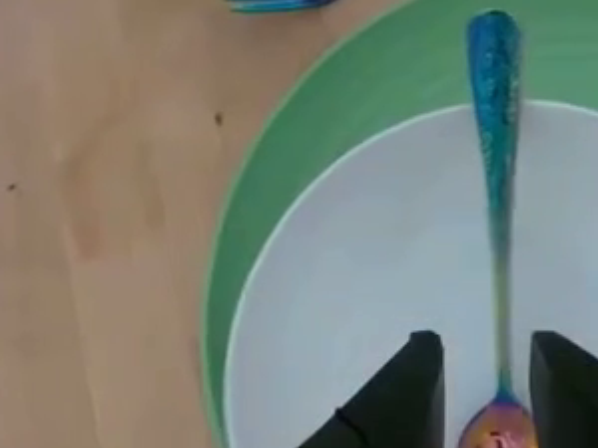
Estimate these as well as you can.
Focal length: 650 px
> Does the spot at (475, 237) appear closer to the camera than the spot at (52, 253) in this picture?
Yes
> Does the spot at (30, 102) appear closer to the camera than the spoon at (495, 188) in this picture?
No
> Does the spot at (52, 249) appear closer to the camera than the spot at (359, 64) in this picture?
No
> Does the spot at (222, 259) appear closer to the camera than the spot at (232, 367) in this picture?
No
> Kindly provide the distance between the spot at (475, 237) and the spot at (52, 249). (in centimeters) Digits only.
19.7
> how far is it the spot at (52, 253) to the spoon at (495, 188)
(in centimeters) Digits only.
20.7
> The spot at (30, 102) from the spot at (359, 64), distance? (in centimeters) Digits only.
18.0
